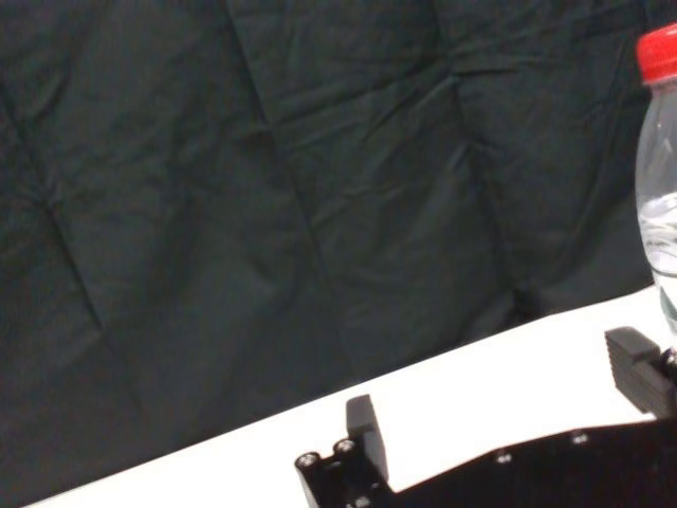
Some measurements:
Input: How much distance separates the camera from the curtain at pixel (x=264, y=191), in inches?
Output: 22.2 in
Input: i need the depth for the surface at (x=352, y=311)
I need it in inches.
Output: 23.9 in
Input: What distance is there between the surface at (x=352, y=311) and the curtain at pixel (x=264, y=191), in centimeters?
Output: 14.3 cm
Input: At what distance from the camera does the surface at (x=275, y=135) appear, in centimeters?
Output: 55.1 cm
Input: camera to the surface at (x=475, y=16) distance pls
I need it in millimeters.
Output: 563 mm
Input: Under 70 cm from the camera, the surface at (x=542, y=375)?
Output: Yes
